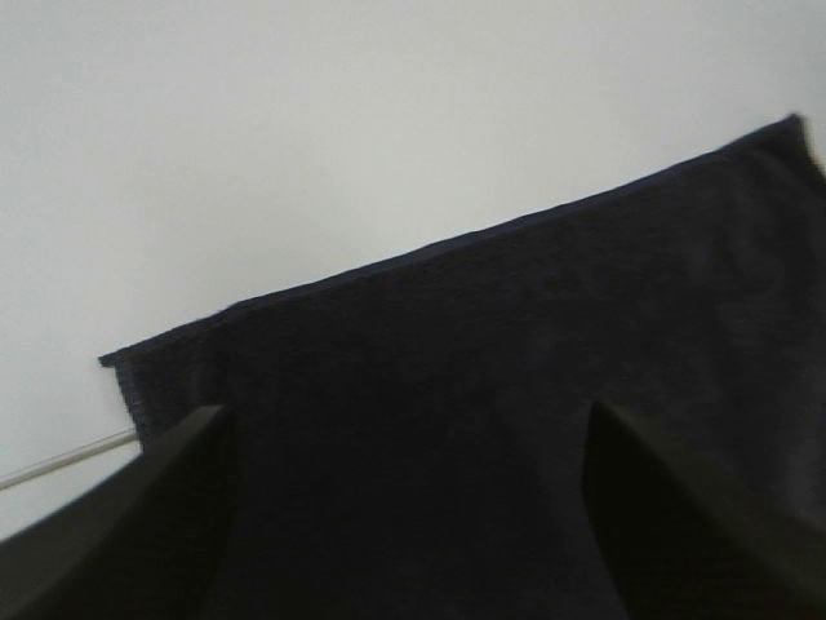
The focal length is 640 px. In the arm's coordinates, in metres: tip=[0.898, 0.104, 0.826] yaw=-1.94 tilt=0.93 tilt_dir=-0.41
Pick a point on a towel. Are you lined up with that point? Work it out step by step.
Towel: pixel (516, 386)
Going straight down, the gripper lands at: (385, 546)
Offset right in the image ≈ 0.047 m
Offset up in the image ≈ 0.056 m
Image right, in the arm's axes = (cos(yaw), sin(yaw)) = (cos(-1.94), sin(-1.94)) = (-0.361, -0.933)
Image up, in the arm's axes = (-sin(yaw), cos(yaw)) = (0.933, -0.361)
Move = offset right × image right + offset up × image up = 0.047 × (-0.361, -0.933) + 0.056 × (0.933, -0.361) = (0.035, -0.064) m
New position = tip + move = (0.898, 0.104) + (0.035, -0.064) = (0.933, 0.040) m
Distance to move = √(0.035² + (-0.064)²) = 0.073 m
Lined up (within 0.02 m)? 0.073 ≥ 0.02, so no
